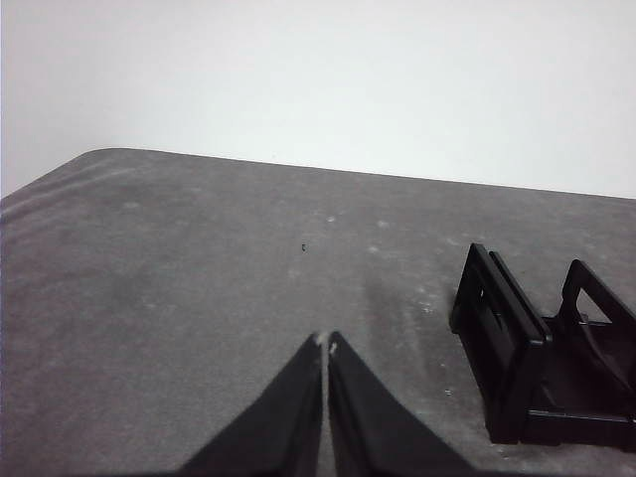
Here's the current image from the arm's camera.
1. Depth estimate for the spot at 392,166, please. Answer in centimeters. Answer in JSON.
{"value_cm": 71.2}
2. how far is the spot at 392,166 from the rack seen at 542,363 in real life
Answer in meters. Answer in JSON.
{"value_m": 0.498}
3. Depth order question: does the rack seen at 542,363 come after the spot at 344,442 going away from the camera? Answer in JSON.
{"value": true}
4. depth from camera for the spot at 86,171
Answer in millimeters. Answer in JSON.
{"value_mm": 629}
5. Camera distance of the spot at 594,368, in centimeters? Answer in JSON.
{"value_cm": 32.9}
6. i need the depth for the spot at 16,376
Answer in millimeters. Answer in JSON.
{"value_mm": 290}
